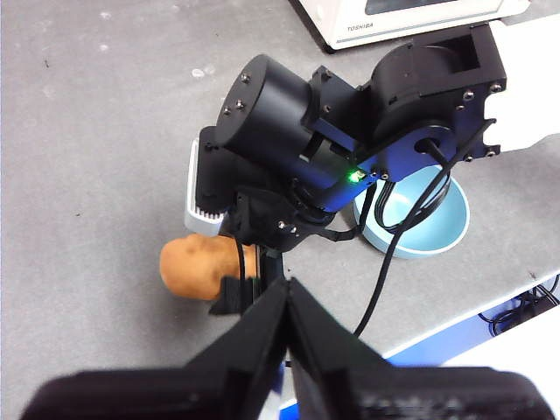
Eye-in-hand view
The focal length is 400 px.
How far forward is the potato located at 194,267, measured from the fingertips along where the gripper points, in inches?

roughly 8.0 in

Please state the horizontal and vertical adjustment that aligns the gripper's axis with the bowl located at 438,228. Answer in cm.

right 16.1 cm; down 9.6 cm

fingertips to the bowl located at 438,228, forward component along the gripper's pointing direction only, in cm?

roughly 28.5 cm

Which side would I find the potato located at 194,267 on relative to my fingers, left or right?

left

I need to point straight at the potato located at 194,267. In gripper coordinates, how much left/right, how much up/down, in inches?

left 3.2 in; down 3.8 in

